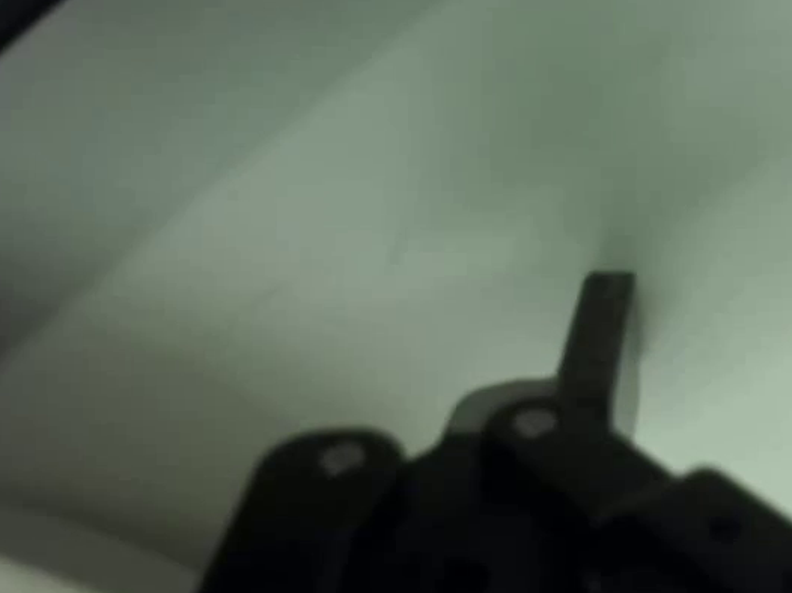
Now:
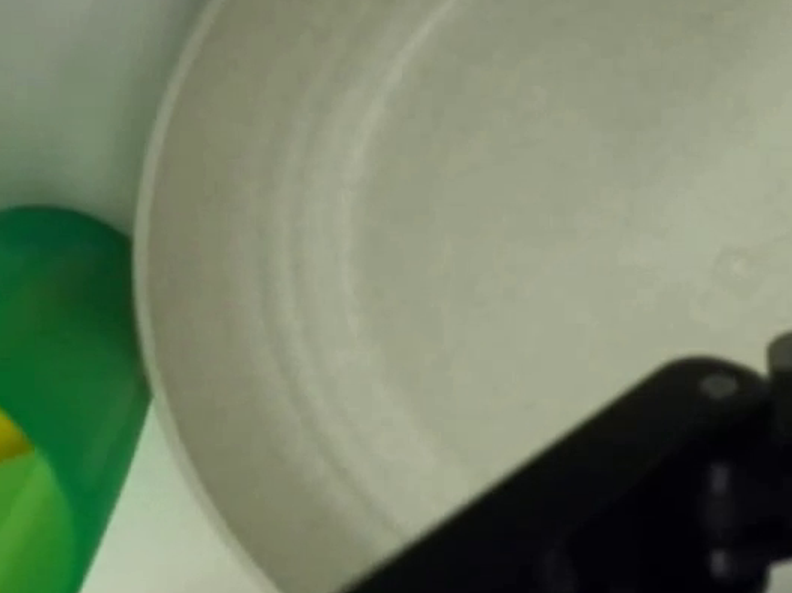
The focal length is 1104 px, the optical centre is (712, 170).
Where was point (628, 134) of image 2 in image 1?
out of view
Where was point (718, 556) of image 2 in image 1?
on the gripper
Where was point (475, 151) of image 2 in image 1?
out of view
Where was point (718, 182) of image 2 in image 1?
out of view
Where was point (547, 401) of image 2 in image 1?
out of view
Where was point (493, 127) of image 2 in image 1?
out of view
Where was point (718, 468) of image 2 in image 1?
on the gripper
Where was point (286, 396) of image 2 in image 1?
out of view
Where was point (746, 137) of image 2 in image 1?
out of view
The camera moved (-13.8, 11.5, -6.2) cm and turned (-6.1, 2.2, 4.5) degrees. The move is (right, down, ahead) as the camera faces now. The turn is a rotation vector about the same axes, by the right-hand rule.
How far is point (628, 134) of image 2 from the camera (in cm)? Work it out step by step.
Match in image 1: out of view, so can't triangulate
Depth by eye ≈ 24.7 cm
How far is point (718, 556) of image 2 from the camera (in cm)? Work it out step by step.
Match in image 1: it moves with the camera, so can't triangulate
Depth by eye ≈ 12.2 cm
